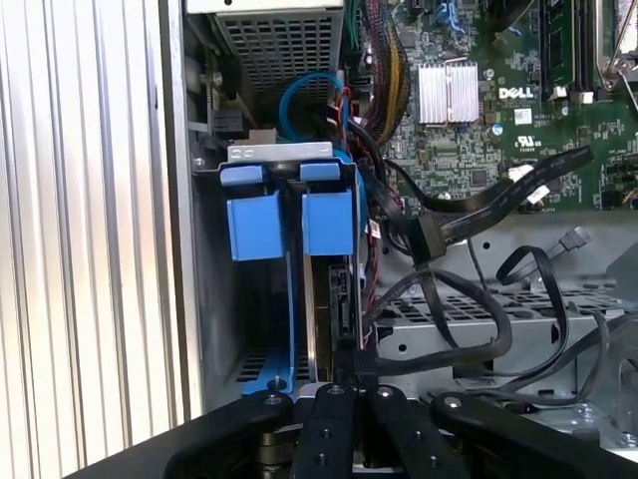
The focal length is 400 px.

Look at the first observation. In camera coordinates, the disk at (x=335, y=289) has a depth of 17.2 cm.
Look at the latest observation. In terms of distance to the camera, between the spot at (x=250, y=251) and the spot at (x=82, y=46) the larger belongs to the spot at (x=82, y=46).
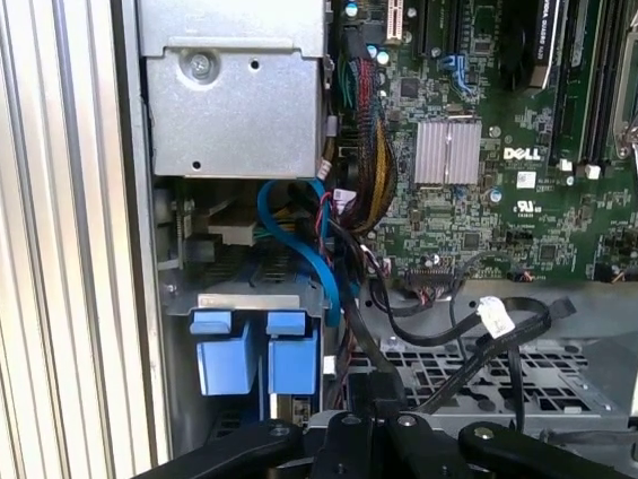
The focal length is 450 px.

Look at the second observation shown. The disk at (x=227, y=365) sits 19.9 cm from the camera.
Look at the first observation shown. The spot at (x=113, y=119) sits 32.4 cm from the camera.
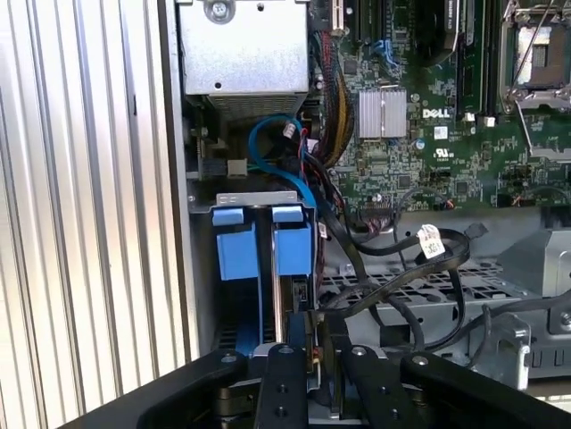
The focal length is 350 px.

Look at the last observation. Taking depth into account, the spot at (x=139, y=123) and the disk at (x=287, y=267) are 23.2 cm apart.
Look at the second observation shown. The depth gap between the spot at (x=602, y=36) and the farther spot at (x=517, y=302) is 5.5 cm.
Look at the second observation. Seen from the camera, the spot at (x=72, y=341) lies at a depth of 37.2 cm.
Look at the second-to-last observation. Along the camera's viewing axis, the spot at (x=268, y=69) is 16.4 cm out.
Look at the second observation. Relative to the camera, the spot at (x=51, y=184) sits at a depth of 34.6 cm.
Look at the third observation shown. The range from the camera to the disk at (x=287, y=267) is 19.9 cm.
